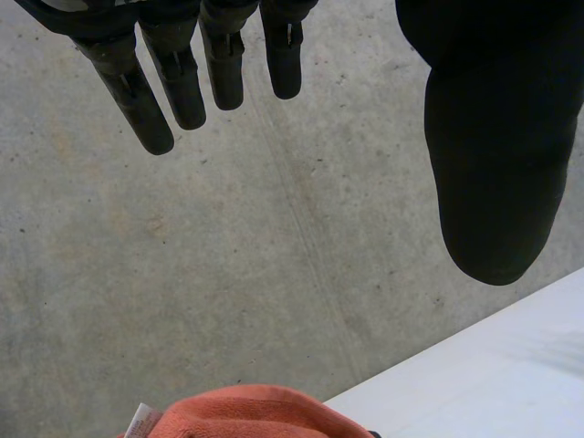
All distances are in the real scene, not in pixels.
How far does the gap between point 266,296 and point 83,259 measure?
1.029 ft

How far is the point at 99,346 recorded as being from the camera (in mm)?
582

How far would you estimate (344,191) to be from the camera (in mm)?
705

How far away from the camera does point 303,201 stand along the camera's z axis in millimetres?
684

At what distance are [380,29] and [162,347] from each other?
759 mm

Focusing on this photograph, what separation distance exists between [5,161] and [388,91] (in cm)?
70.8

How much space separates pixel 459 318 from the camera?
2.419 feet

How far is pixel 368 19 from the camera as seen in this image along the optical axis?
75.3cm

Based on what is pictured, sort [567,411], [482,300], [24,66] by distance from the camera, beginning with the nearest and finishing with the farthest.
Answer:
[567,411]
[24,66]
[482,300]

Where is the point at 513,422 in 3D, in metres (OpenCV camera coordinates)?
(0.267, 0.244, 0.431)

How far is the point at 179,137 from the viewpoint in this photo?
2.100 feet

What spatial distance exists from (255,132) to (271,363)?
425 mm

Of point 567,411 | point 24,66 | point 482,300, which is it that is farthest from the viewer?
point 482,300

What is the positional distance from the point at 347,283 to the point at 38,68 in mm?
658

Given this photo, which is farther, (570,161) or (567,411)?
(570,161)

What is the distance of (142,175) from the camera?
621 mm

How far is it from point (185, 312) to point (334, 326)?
0.273 m

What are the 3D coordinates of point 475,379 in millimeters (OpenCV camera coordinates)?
(281, 241, 545)

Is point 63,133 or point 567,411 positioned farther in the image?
point 63,133

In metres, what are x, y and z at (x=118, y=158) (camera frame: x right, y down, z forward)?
(-0.301, -0.110, 0.614)

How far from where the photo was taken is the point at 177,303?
0.615m

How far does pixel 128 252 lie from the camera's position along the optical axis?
60.4cm

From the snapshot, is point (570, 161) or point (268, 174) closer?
point (268, 174)
